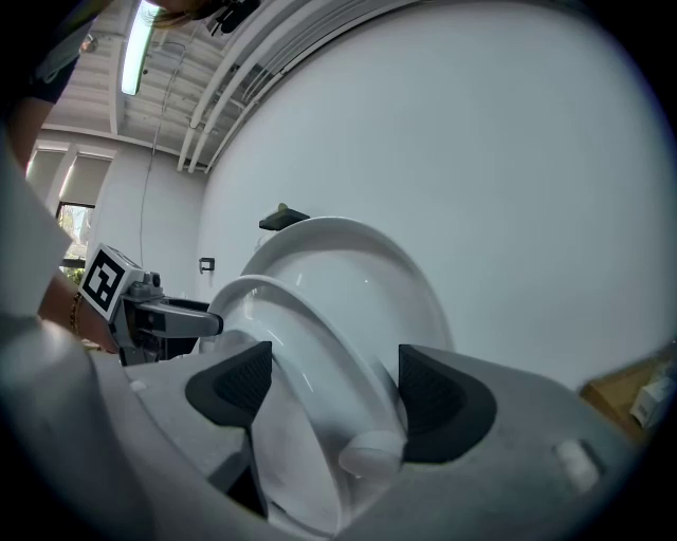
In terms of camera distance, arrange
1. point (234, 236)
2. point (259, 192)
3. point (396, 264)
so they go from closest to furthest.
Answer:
point (396, 264)
point (259, 192)
point (234, 236)

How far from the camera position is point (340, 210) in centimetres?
43.7

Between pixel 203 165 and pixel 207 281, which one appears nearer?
pixel 207 281

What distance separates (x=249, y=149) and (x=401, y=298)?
1.416 meters

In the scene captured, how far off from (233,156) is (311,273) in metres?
1.729

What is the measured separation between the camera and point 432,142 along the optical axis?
0.295 meters

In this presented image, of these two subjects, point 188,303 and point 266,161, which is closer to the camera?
point 188,303

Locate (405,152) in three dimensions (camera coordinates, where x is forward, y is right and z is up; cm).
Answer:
(33.3, 17.4, 29.1)

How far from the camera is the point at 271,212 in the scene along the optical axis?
478mm

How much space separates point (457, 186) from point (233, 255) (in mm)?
1063

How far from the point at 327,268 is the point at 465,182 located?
0.339m

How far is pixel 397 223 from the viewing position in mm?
343

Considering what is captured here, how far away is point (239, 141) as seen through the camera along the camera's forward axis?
1.168 meters

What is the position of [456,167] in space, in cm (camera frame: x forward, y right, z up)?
(26.7, 26.1, 22.0)

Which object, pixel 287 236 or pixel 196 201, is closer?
pixel 287 236

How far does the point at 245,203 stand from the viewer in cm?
82.2

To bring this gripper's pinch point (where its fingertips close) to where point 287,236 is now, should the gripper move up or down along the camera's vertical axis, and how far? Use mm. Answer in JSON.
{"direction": "up", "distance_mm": 102}

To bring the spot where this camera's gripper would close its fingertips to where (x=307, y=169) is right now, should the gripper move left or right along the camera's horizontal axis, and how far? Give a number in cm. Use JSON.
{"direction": "left", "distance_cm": 10.1}

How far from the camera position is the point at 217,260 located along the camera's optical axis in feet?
3.512

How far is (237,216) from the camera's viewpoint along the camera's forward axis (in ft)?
2.901

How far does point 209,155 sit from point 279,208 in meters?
2.500

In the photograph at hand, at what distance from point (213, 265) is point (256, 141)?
101.4 cm

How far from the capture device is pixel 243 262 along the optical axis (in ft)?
2.506

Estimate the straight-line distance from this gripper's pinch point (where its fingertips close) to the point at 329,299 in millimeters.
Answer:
89

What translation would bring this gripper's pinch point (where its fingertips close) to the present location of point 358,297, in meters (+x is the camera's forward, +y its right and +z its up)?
(0.069, 0.031, 0.021)

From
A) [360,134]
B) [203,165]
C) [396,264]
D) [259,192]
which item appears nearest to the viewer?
[396,264]

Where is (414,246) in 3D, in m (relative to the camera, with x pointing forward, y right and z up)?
(0.319, 0.165, 0.046)
